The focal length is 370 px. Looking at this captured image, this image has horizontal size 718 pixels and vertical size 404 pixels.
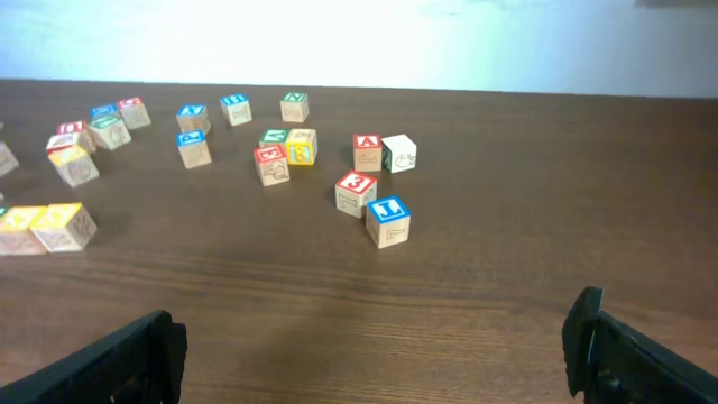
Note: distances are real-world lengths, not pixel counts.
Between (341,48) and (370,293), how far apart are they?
0.419 meters

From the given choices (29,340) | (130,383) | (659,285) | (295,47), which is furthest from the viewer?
(295,47)

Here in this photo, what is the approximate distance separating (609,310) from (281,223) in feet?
0.933

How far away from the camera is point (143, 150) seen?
453mm

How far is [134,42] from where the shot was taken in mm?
584

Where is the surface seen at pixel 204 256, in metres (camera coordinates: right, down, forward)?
(-0.133, 0.049, 0.320)

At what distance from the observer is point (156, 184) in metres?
0.400

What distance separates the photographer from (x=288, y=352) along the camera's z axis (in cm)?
25.2

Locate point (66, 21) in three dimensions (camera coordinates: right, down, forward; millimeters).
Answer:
(-458, -284, 572)

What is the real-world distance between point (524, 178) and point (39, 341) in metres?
0.461

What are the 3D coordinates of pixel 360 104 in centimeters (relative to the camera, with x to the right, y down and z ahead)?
(0.7, -14.6, 55.2)

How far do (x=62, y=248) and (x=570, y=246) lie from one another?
18.00 inches

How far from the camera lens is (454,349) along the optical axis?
0.253 m

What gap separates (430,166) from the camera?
0.426m

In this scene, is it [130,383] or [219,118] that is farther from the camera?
[219,118]

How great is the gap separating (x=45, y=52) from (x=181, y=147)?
0.429m

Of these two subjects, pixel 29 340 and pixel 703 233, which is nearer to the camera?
pixel 29 340

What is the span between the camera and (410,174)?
414 mm

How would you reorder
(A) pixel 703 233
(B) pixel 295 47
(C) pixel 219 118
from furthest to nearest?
1. (B) pixel 295 47
2. (C) pixel 219 118
3. (A) pixel 703 233

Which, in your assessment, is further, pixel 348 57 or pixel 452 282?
pixel 348 57

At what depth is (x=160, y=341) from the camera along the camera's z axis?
0.083 m

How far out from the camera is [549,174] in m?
0.415

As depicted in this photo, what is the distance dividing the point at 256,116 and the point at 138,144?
0.515ft
